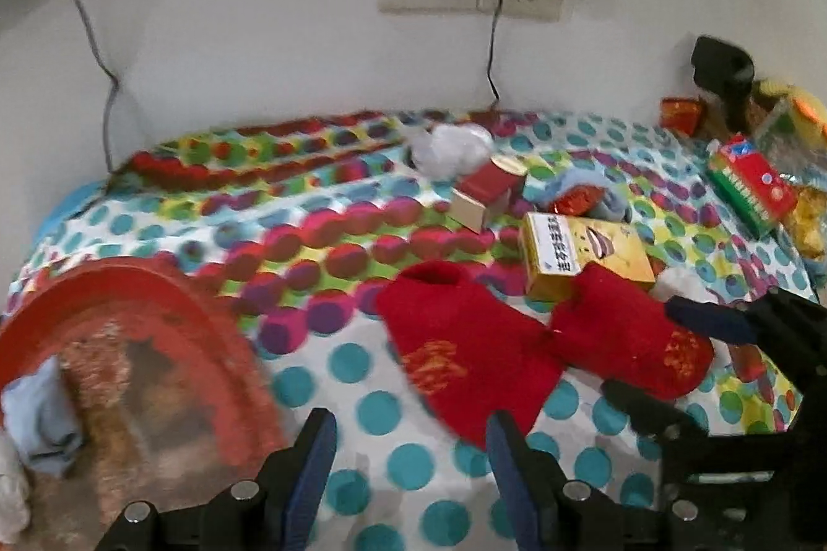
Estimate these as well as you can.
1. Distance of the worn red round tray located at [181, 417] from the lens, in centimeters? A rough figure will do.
Its depth is about 19 cm.
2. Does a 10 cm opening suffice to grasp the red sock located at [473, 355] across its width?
yes
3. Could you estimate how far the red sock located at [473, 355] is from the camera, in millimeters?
It's 168 mm away.
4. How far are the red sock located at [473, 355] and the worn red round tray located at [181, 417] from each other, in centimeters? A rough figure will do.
roughly 17 cm
